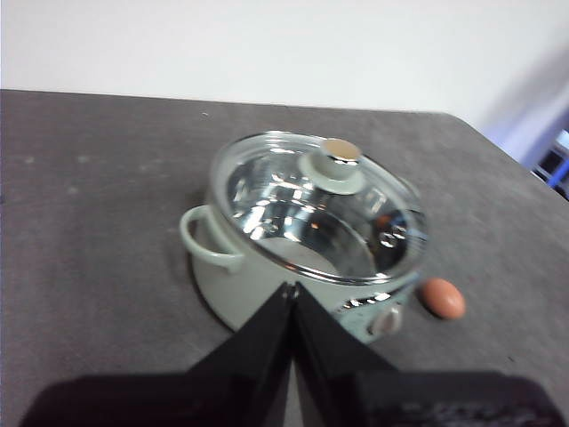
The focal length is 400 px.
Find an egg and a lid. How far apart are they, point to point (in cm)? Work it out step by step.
Egg: pixel (441, 297), depth ~ 52.0 cm
Lid: pixel (339, 230), depth ~ 52.1 cm
Gap in the image plane ~ 15.6 cm
Depth gap = 52.1 - 52.0 = 0.1 cm
Straight-line distance = sqrt(gap in the image plane**2 + depth gap**2) = sqrt(15.6**2 + 0.1**2) = 15.6 cm
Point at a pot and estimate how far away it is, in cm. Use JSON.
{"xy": [303, 209], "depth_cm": 51.8}
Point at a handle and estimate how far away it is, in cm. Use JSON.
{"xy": [232, 261], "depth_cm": 35.1}
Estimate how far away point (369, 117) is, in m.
0.954
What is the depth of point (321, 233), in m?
0.529
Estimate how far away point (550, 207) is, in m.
0.848
